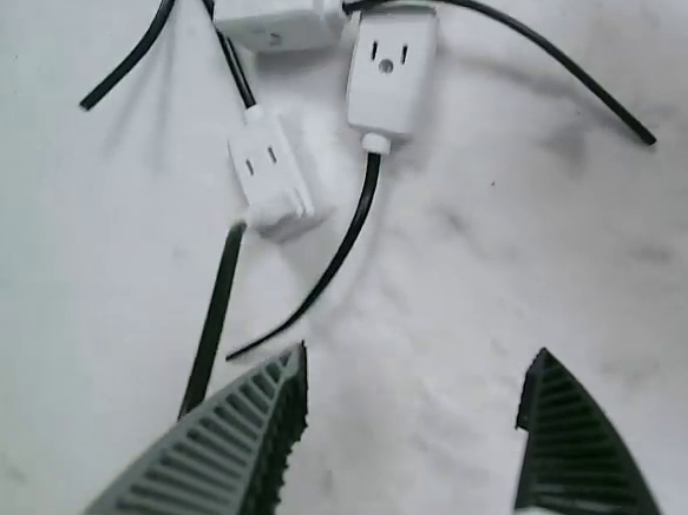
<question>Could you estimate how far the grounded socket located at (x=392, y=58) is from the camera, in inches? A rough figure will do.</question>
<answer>Its depth is about 7 in.</answer>
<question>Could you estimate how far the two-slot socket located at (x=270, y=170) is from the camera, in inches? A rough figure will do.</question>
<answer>Its depth is about 9 in.</answer>
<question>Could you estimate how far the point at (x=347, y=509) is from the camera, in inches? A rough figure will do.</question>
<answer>Its depth is about 9 in.</answer>
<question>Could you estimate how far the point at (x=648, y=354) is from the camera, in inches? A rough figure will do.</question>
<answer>Its depth is about 8 in.</answer>
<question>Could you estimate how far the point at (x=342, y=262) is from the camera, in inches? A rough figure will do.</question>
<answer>Its depth is about 9 in.</answer>
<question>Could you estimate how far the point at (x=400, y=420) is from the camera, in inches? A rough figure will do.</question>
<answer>Its depth is about 9 in.</answer>
